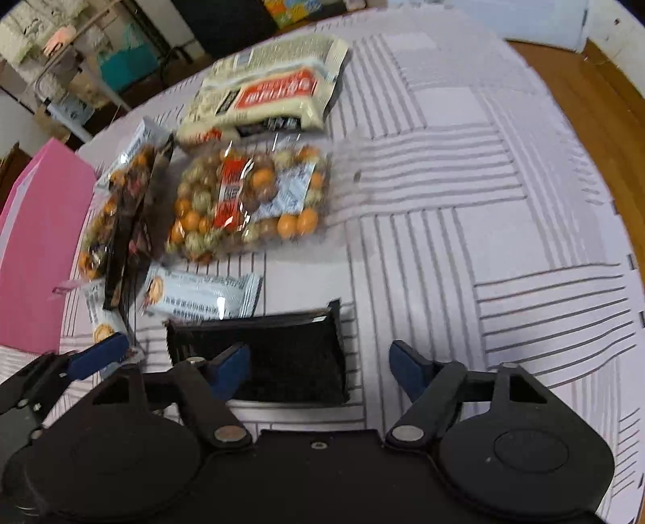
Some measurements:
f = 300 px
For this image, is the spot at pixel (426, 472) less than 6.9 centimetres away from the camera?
yes

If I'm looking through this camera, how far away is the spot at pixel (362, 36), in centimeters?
26.5

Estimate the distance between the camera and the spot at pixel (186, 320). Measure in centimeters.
18.7

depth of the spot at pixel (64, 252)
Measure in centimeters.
29.0

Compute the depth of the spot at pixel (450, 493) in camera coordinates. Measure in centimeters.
3.9

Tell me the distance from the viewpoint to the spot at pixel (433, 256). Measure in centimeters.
16.6

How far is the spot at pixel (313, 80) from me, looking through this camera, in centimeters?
20.3

